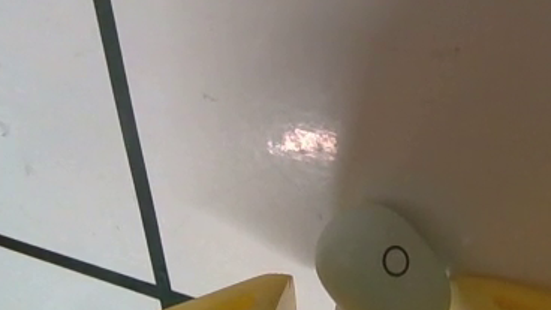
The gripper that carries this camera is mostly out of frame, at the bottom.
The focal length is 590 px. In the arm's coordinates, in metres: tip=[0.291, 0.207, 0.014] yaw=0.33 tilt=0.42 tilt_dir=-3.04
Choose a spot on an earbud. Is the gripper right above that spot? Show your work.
Earbud: pixel (385, 277)
Where the gripper would land: (375, 302)
Gap right in the image ≈ 0.004 m
Gap up in the image ≈ 0.009 m
Image right, in the arm's axes = (cos(yaw), sin(yaw)) = (cos(0.33), sin(0.33)) = (0.946, 0.324)
Image up, in the arm's axes = (-sin(yaw), cos(yaw)) = (-0.324, 0.946)
Move = gap right × image right + gap up × image up = 0.004 × (0.946, 0.324) + 0.009 × (-0.324, 0.946) = (0.001, 0.010) m
New position = tip + move = (0.291, 0.207) + (0.001, 0.010) = (0.292, 0.217) m
Distance to move = √(0.001² + 0.010²) = 0.010 m
Lined up (within 0.02 m)? 0.010 < 0.02, so yes
